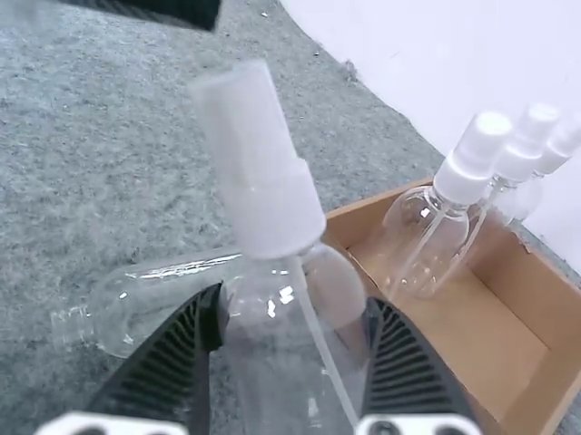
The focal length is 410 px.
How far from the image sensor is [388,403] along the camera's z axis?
0.080 meters

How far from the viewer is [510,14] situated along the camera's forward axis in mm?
416

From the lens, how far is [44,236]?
0.228 m

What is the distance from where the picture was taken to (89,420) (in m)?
0.070

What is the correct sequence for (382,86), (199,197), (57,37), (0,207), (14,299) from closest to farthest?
1. (14,299)
2. (0,207)
3. (199,197)
4. (57,37)
5. (382,86)

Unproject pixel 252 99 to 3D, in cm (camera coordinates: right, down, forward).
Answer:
(-1.1, -2.7, 9.2)

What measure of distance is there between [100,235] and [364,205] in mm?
163

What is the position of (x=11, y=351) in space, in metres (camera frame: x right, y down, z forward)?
(-0.131, 0.060, 0.185)

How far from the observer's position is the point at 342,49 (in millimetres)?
573

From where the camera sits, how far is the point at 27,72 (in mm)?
318

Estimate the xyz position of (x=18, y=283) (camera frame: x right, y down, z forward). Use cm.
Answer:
(-14.1, 3.3, 20.6)

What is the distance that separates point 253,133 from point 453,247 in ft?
0.537

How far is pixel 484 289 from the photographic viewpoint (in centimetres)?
33.6

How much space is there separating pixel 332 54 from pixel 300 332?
550 millimetres

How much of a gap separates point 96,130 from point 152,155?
0.143ft

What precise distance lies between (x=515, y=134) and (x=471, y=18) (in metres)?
0.287

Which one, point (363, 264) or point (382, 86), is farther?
point (382, 86)

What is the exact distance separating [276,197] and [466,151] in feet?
0.378

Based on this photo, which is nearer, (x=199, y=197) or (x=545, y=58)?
(x=199, y=197)

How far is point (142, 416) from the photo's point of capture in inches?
2.92

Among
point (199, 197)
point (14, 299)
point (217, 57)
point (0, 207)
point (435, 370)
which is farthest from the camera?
point (217, 57)

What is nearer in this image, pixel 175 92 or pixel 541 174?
pixel 541 174

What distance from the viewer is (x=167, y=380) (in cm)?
8.5
